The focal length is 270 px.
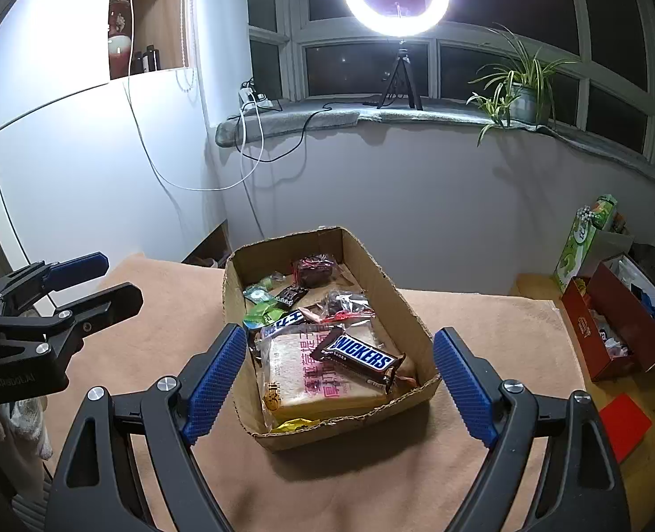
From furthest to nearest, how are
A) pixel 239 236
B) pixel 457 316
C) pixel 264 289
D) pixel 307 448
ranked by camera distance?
pixel 239 236, pixel 264 289, pixel 457 316, pixel 307 448

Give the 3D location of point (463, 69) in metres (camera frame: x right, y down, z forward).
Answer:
(0.661, -0.956, 0.955)

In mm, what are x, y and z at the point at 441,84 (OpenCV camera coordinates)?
(555, -889, 1044)

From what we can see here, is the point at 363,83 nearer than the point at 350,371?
No

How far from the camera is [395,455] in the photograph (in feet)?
0.63

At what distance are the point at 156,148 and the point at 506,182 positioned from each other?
34.97 inches

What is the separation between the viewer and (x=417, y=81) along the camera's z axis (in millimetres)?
1082

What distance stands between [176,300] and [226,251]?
1.967 ft

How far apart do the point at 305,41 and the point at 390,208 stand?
1.07 metres

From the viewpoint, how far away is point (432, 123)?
54.7 cm

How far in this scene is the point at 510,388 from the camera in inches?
2.65

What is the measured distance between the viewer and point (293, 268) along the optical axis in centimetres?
38.1

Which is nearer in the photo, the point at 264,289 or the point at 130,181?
the point at 264,289

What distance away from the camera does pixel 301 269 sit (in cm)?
35.7

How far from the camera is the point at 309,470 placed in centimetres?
18.8

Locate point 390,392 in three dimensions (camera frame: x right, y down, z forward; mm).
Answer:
(51, 105, 204)

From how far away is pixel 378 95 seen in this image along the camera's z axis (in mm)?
1169

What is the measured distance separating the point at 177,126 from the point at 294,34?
943 mm

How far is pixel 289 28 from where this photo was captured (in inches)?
39.04

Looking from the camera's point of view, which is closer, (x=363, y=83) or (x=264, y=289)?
(x=264, y=289)

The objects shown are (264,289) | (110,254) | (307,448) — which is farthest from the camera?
(110,254)

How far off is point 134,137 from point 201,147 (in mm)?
254

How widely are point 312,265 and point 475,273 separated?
0.61 metres
